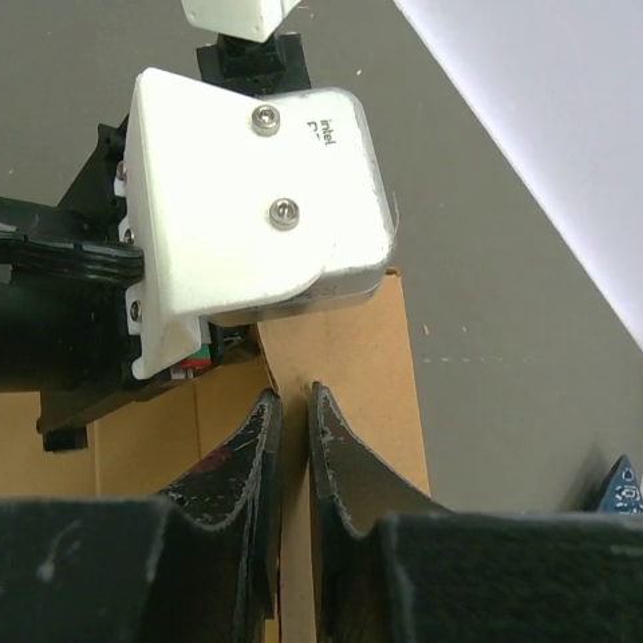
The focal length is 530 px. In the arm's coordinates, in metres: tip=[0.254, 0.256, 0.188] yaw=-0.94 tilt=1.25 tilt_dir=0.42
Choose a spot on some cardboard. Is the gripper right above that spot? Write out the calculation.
Cardboard: at (351, 363)
Going straight down, the gripper lands at: (123, 444)
Error right in the image ≈ 0.018 m
Error up in the image ≈ 0.011 m
Image right, in the arm's axes = (cos(yaw), sin(yaw)) = (cos(-0.94), sin(-0.94)) = (0.590, -0.808)
Image up, in the arm's axes = (-sin(yaw), cos(yaw)) = (0.808, 0.590)
Move = error right * image right + error up * image up = 0.018 * (0.590, -0.808) + 0.011 * (0.808, 0.590) = (0.020, -0.008) m
Target = tip + move = (0.254, 0.256) + (0.020, -0.008) = (0.274, 0.248) m
Distance to move = sqrt(0.020^2 + (-0.008)^2) = 0.022 m
Lined up (within 0.02 m)? 0.022 >= 0.02, so no
